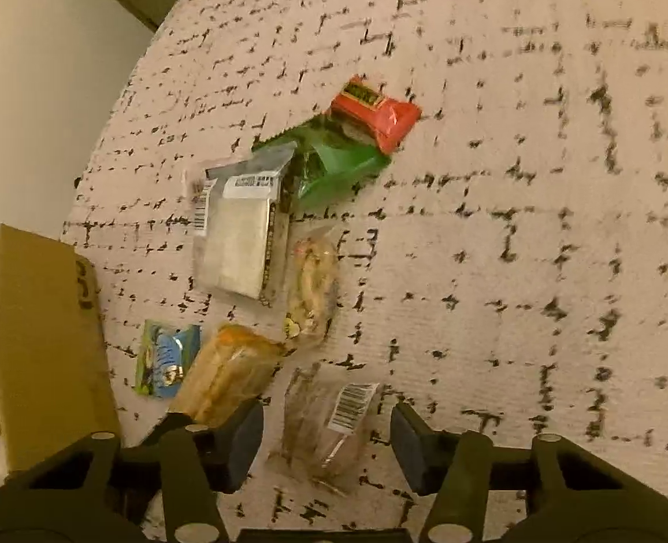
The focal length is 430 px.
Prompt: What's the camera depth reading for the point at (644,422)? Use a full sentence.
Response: Along the camera's viewing axis, the point at (644,422) is 10.8 centimetres out.

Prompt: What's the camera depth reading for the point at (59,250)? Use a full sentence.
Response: Along the camera's viewing axis, the point at (59,250) is 28.7 centimetres out.

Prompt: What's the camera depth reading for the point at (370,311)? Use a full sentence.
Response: Along the camera's viewing axis, the point at (370,311) is 18.3 centimetres out.

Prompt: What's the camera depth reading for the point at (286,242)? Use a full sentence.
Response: Along the camera's viewing axis, the point at (286,242) is 21.6 centimetres out.

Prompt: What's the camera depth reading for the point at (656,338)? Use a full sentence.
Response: Along the camera's viewing axis, the point at (656,338) is 11.5 centimetres out.

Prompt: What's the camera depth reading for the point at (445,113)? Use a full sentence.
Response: Along the camera's viewing axis, the point at (445,113) is 19.9 centimetres out.

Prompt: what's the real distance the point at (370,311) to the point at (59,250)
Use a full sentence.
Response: The distance separating the point at (370,311) and the point at (59,250) is roughly 25.2 centimetres.

